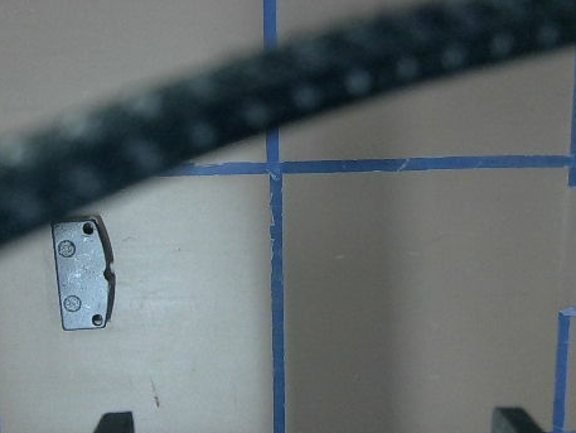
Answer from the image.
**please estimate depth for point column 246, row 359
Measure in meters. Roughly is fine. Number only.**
0.49

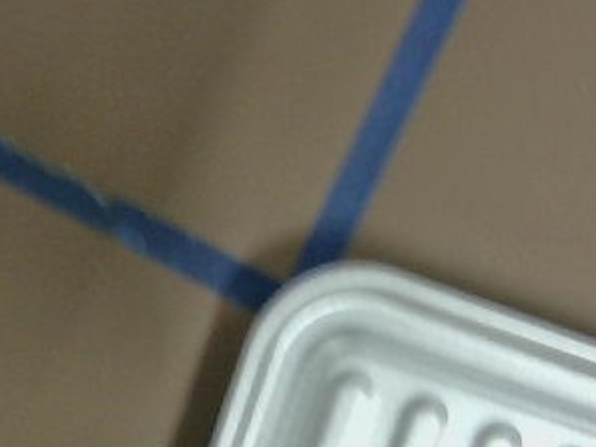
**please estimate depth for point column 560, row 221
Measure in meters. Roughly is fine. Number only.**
0.24

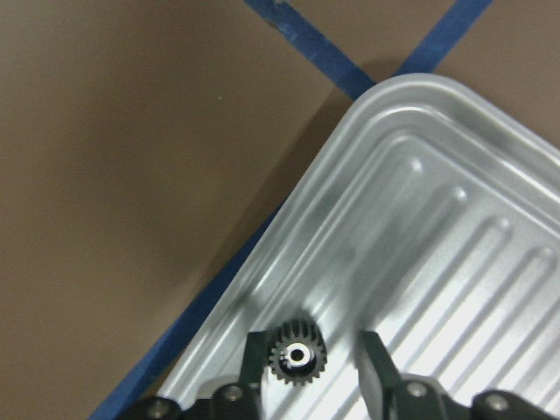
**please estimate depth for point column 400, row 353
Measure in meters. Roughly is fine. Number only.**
0.16

